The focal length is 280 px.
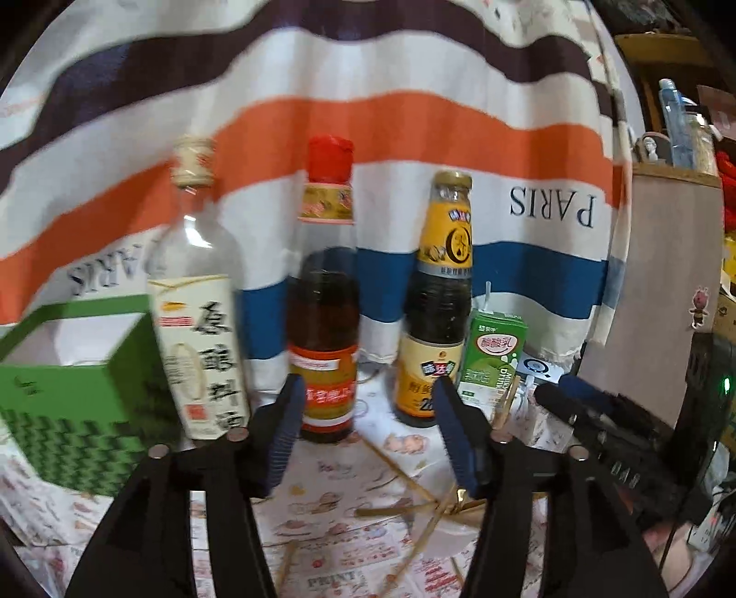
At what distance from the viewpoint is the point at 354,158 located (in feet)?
0.732

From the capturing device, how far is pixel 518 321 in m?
0.280

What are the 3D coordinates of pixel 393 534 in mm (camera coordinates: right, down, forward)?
(34, 280, 264)

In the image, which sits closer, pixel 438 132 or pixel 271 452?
pixel 271 452

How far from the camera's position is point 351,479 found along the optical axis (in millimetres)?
229

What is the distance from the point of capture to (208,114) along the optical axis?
0.590ft

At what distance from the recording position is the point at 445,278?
22.4 centimetres

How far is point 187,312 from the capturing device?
16.0 cm

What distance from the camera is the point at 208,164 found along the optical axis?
14.8 cm

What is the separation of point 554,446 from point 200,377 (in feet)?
1.721

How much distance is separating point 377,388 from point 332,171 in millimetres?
248

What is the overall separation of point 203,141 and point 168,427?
216mm

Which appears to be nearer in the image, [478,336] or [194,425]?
[194,425]

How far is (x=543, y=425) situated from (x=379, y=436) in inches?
12.42

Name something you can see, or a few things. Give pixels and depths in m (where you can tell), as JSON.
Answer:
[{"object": "green drink carton", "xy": [495, 359], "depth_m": 0.293}, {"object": "green checked box", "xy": [69, 391]}, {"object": "red-capped dark bottle", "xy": [324, 322], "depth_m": 0.208}, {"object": "yellow-labelled oyster sauce bottle", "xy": [437, 322], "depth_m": 0.233}, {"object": "clear rice-wine bottle", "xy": [198, 322]}]

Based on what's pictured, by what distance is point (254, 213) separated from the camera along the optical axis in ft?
0.611

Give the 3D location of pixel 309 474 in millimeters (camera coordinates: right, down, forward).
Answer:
(-49, 143, 208)

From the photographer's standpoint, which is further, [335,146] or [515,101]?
[515,101]
